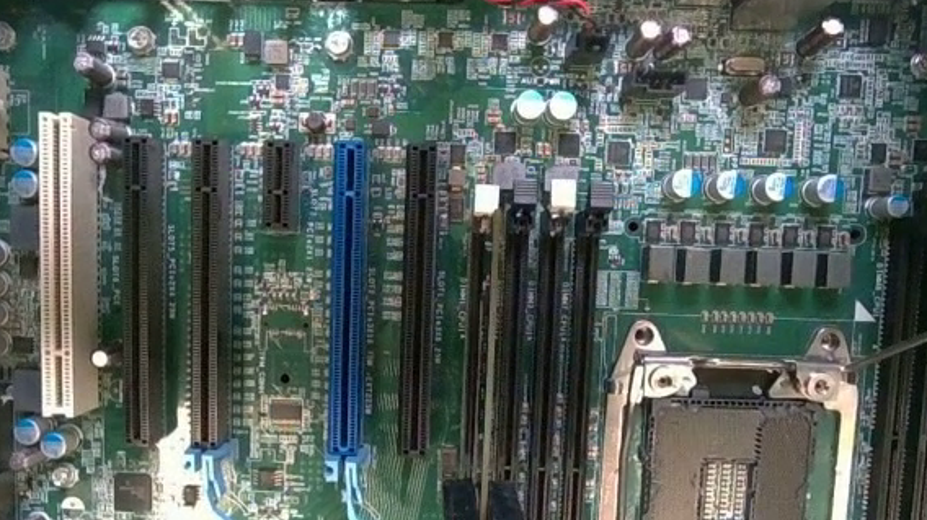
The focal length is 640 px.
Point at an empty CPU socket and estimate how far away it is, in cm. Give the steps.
Pixel: (728, 486)
Edge pixels: (609, 441), (850, 458)
Apparent span = √((850 − 609)² + (458 − 441)²) = 242 px
Actual span ≈ 7.4 cm
Depth = focal length × actual span ÷ apparent span = 640 × 7.4 ÷ 242 = 19.6 cm
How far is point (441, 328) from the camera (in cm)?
19.1
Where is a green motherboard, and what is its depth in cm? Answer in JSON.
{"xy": [281, 346], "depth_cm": 19.3}
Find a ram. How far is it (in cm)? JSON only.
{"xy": [487, 365], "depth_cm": 17.9}
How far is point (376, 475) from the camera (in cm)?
19.5
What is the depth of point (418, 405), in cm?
18.7
